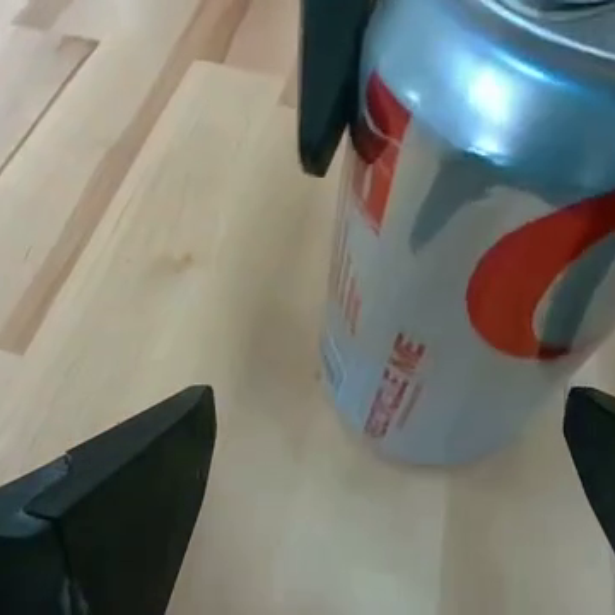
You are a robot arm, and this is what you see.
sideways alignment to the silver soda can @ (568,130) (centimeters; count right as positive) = +2.0
